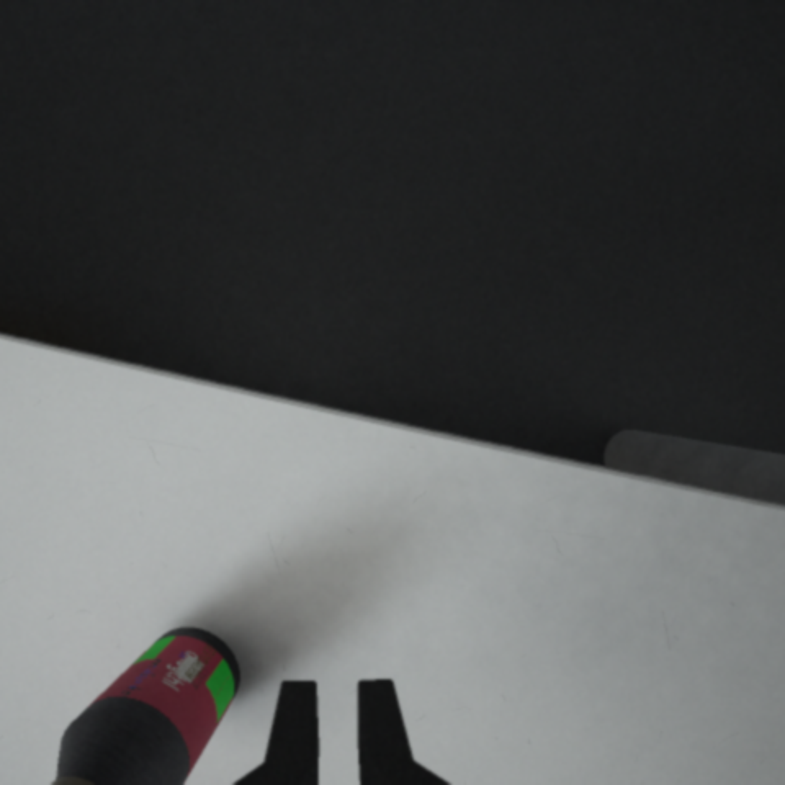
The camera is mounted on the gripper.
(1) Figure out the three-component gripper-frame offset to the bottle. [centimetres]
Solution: left 7.2, down 8.8 and forward 9.2
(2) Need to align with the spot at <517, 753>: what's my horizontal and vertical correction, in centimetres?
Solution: right 9.4 and down 17.6
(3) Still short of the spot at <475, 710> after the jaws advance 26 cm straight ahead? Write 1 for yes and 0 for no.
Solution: 0
